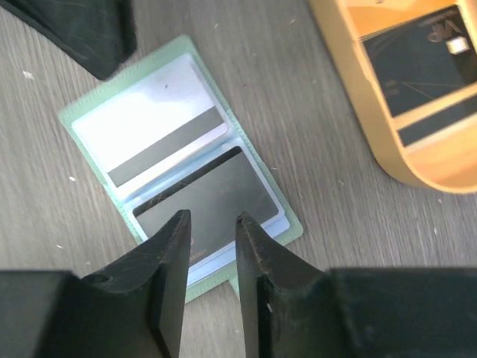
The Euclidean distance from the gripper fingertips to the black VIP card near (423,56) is 18.2 cm.
